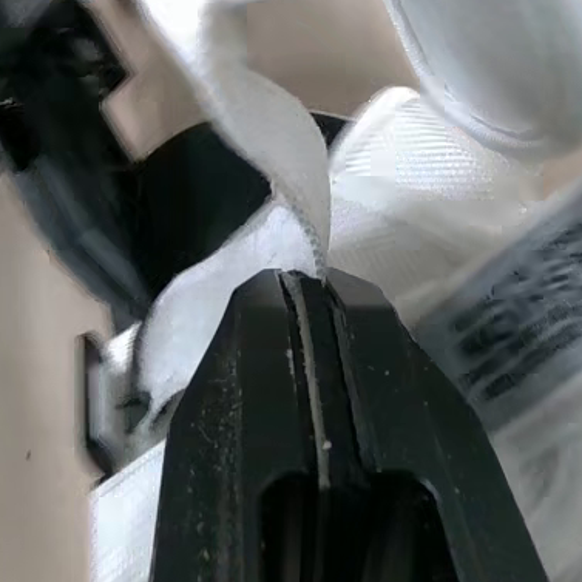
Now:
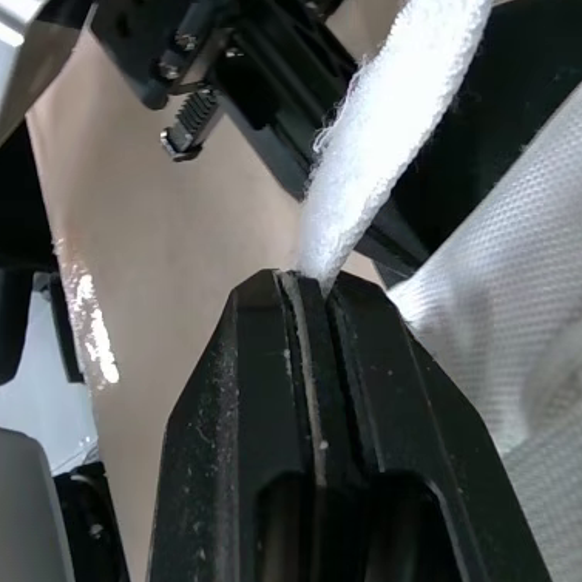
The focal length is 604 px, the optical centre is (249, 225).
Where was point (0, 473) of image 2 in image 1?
out of view
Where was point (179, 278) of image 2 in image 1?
out of view
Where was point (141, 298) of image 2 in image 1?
out of view
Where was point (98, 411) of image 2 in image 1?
out of view
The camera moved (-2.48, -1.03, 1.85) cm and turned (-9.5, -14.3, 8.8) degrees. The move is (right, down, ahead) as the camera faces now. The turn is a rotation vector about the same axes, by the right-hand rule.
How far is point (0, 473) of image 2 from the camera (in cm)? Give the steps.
In image 1: out of view, so can't triangulate
Estimated depth ≈ 29.4 cm
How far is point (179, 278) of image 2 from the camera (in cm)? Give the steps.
In image 1: out of view, so can't triangulate
Estimated depth ≈ 28.0 cm
